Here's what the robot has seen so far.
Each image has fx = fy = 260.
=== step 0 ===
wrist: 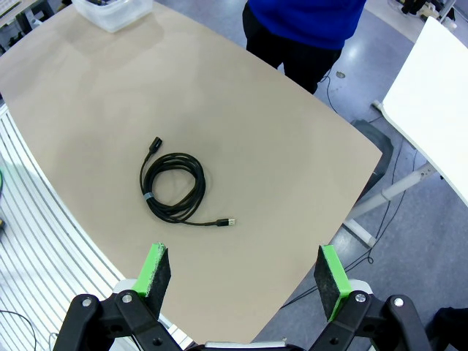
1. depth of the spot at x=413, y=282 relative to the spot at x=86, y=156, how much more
829 millimeters
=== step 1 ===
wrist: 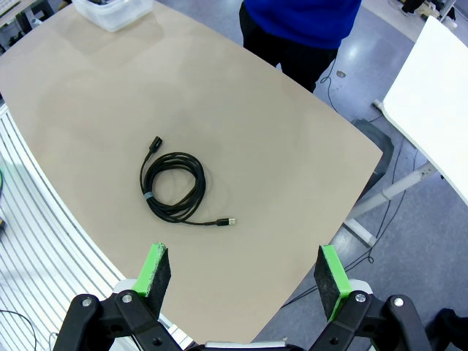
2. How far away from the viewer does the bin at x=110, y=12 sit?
594 millimeters
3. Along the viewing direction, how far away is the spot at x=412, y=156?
1689 millimeters
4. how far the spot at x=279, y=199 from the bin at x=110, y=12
680 millimeters
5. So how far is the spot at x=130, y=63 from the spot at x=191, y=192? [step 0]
408 millimeters
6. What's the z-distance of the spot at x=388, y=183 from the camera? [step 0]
1594 millimeters
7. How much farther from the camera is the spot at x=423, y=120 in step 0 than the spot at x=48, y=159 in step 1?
176 millimeters
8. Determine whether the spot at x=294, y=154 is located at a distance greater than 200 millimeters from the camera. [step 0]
Yep
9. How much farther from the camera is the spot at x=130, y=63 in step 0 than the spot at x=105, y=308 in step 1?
536 millimeters
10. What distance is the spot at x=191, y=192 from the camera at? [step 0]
505 millimeters
